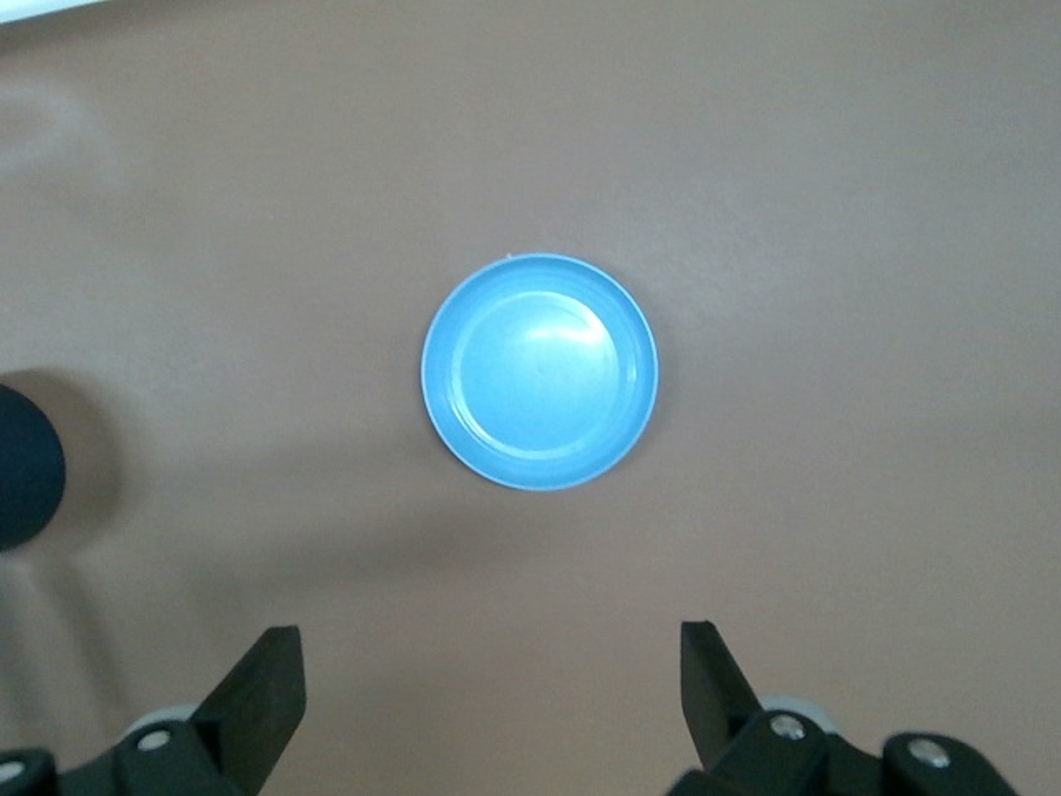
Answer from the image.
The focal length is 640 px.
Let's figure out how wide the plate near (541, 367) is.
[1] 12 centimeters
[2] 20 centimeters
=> [2] 20 centimeters
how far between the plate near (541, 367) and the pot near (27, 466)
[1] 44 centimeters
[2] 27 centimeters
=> [1] 44 centimeters
